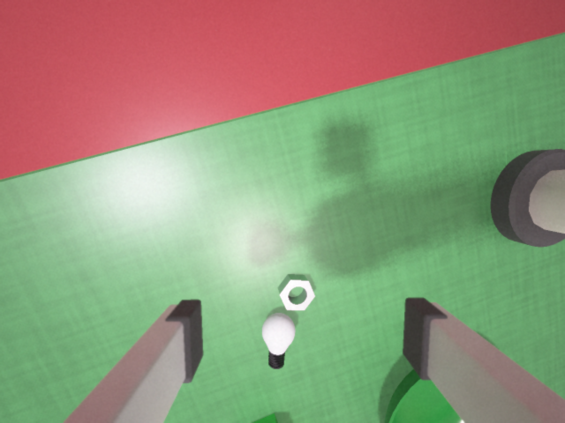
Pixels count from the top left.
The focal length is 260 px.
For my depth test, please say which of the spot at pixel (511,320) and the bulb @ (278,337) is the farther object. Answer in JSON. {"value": "spot at pixel (511,320)"}
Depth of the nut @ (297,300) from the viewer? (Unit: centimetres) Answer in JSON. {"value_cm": 22}
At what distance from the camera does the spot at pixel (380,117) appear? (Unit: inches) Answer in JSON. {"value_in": 8}
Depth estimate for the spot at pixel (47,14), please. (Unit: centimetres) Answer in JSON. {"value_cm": 85}
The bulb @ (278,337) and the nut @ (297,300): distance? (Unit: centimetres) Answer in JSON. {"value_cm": 3}
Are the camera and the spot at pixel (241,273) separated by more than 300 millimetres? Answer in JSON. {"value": false}
